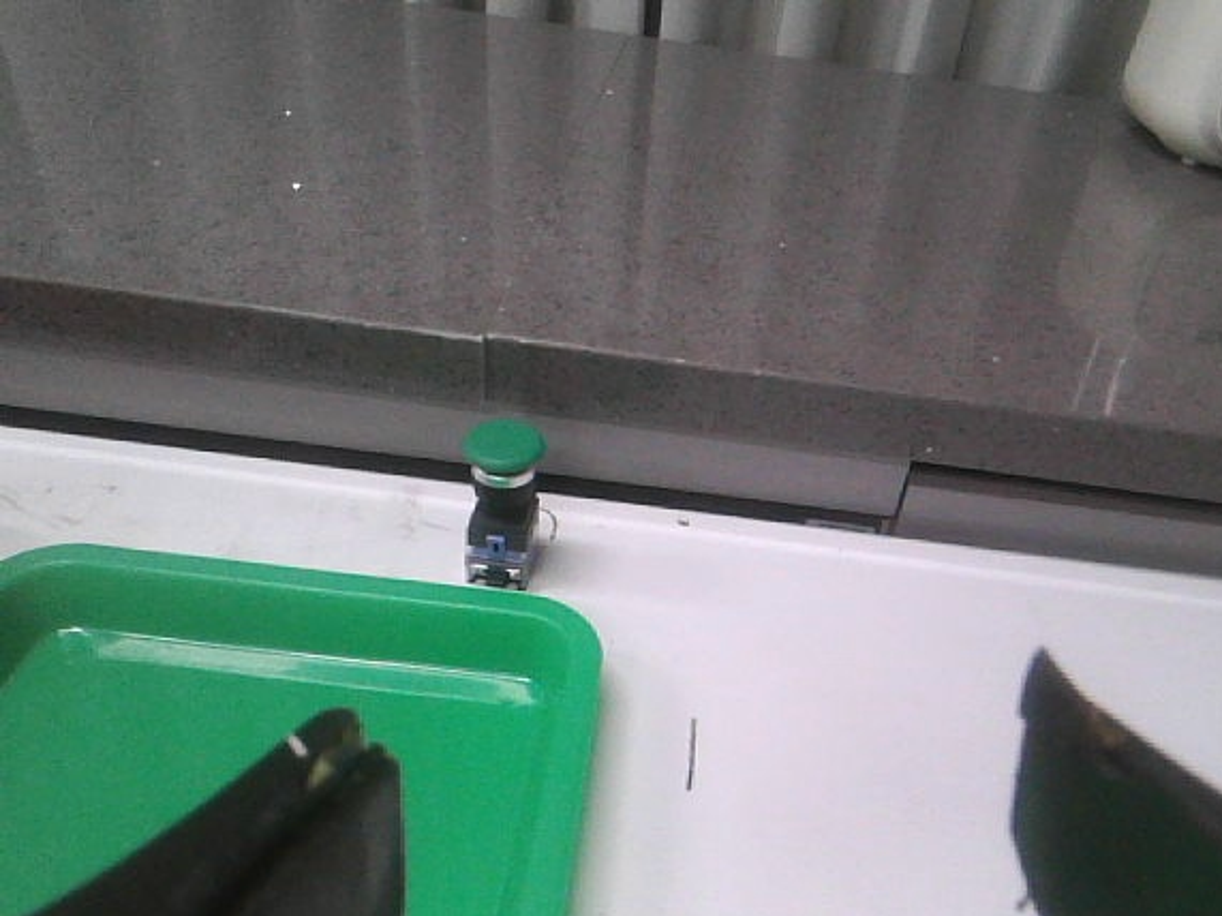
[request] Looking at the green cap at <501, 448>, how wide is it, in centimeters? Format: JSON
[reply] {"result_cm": 3.7}
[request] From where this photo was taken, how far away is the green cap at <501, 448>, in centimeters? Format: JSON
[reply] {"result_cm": 48.1}
